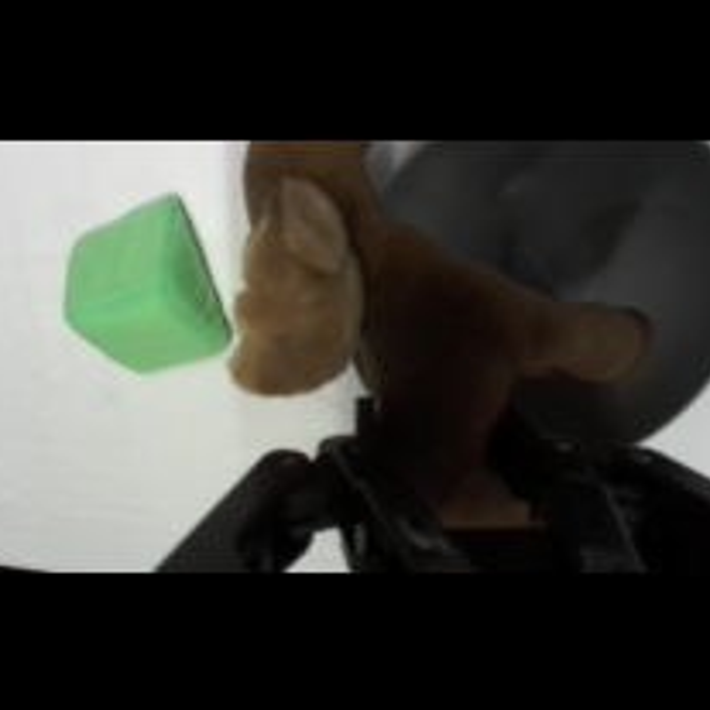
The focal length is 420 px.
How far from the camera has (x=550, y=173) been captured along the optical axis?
0.21 m

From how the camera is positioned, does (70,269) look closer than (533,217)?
No

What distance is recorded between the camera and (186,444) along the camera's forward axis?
321 millimetres

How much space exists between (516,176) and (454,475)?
0.17 metres

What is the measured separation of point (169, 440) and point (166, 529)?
91 millimetres

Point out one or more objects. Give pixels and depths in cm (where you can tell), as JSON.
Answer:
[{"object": "green block", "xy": [142, 286], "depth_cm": 23.2}, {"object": "grey bowl", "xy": [663, 265], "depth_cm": 20.2}, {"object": "deer", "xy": [406, 317]}]

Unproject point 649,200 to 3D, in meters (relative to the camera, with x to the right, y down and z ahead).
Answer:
(0.137, -0.072, 0.192)

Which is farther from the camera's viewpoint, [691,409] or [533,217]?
[691,409]

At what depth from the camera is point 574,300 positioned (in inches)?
9.21

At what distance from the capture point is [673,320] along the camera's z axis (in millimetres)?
198

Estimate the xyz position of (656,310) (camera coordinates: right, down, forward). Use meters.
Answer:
(0.150, -0.022, 0.204)

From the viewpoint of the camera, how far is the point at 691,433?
0.25m

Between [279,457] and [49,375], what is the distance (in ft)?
0.97

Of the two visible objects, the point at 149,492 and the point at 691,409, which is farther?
the point at 149,492

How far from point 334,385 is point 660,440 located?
0.21 meters

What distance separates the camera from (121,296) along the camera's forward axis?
9.25 inches

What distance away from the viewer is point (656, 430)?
19.4cm

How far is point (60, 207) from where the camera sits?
0.27 metres
